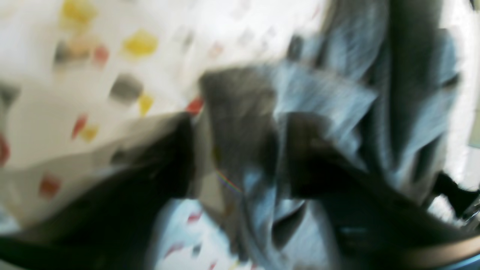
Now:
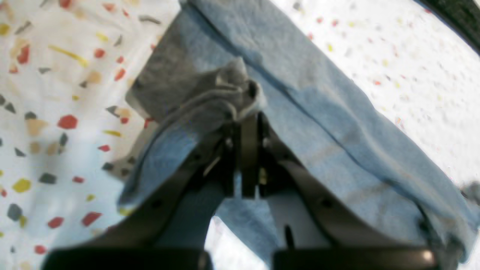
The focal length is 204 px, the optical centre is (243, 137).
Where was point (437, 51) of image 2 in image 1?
out of view
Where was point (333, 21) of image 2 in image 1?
out of view
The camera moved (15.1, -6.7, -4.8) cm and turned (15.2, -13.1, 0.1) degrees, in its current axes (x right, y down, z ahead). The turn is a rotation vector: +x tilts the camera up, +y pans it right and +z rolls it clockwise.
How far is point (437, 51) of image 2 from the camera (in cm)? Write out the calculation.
Same point in image 1: out of view, so can't triangulate
Depth ≈ 34.4 cm
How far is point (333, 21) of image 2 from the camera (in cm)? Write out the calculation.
Same point in image 1: out of view, so can't triangulate
Depth ≈ 28.1 cm
